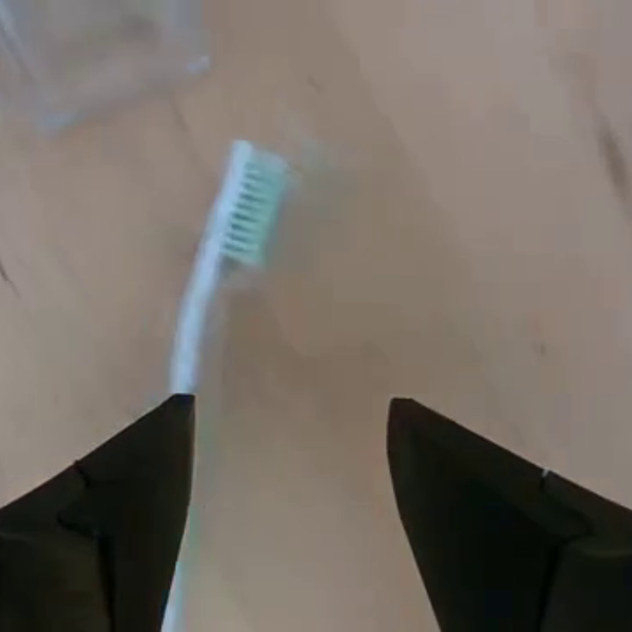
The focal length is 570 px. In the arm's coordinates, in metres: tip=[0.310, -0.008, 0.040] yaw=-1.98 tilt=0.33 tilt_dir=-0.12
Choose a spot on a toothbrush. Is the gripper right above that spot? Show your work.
Toothbrush: at (257, 174)
Spot straight below the gripper: (290, 383)
Offset right in the image ~ -0.009 m
Offset up in the image ~ 0.057 m
Image right, in the arm's axes = (cos(yaw), sin(yaw)) = (cos(-1.98), sin(-1.98)) = (-0.398, -0.917)
Image up, in the arm's axes = (-sin(yaw), cos(yaw)) = (0.917, -0.398)
Move = offset right * image right + offset up * image up = -0.009 * (-0.398, -0.917) + 0.057 * (0.917, -0.398) = (0.056, -0.014) m
New position = tip + move = (0.310, -0.008) + (0.056, -0.014) = (0.366, -0.022) m
Length of the move = sqrt(0.056**2 + (-0.014)**2) = 0.058 m
Lined up (within 0.02 m)? 0.058 >= 0.02, so no
